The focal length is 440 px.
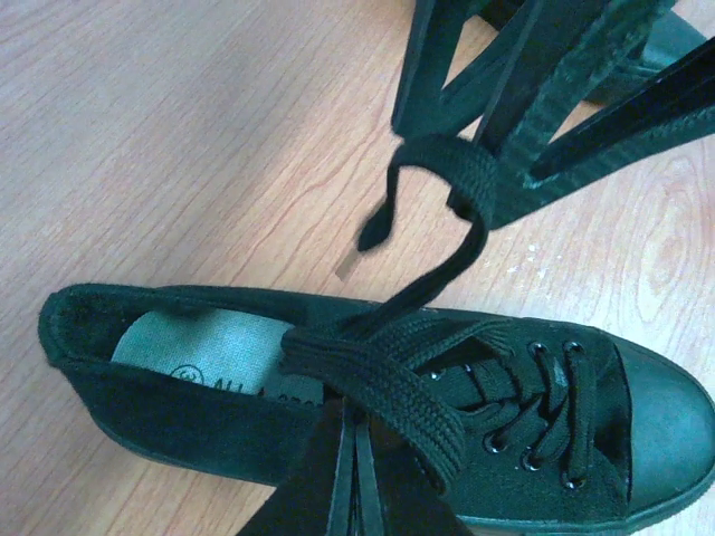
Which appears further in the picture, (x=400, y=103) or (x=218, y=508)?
(x=218, y=508)

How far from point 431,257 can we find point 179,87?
6.24 inches

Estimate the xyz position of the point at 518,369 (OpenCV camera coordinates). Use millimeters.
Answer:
(61, 36, 160)

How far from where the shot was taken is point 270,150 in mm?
225

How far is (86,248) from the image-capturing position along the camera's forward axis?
190 millimetres

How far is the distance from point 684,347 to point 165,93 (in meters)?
0.309

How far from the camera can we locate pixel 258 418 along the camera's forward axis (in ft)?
0.451

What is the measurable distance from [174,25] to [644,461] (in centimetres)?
30.4

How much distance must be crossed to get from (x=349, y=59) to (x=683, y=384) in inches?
9.19

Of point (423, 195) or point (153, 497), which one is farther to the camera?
point (423, 195)

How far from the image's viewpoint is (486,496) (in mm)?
157

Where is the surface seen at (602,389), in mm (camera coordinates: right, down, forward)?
(97, 46, 168)

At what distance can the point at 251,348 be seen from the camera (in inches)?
6.70

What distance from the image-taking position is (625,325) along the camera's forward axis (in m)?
0.234

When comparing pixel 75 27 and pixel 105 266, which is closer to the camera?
pixel 105 266

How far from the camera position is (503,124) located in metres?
0.079

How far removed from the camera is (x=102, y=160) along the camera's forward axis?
8.07 inches
